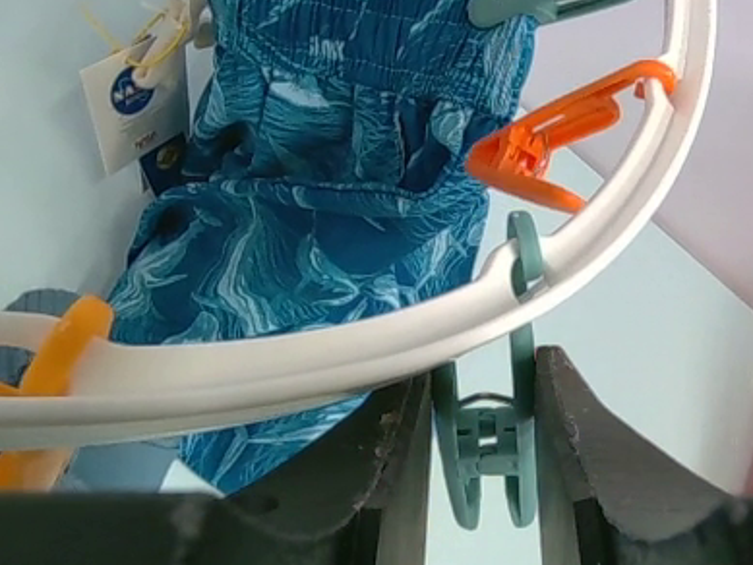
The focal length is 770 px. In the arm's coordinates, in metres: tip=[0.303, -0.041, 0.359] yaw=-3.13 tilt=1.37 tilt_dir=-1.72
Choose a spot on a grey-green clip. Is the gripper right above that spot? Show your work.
Grey-green clip: pixel (488, 465)
Going straight down, the gripper lands at: (464, 367)
Offset right in the picture ≈ 0.010 m
Offset up in the picture ≈ -0.017 m
Picture right, in the arm's axes = (cos(yaw), sin(yaw)) = (cos(-3.13), sin(-3.13)) = (-1.000, -0.012)
Picture up, in the arm's axes = (-sin(yaw), cos(yaw)) = (0.012, -1.000)
Move = offset right × picture right + offset up × picture up = 0.010 × (-1.000, -0.012) + (-0.017) × (0.012, -1.000) = (-0.010, 0.017) m
Target = tip + move = (0.303, -0.041) + (-0.010, 0.017) = (0.293, -0.024) m
Distance to move = √((-0.010)² + 0.017²) = 0.01972 m
Lined up (within 0.02 m)? 0.01972 < 0.02, so yes
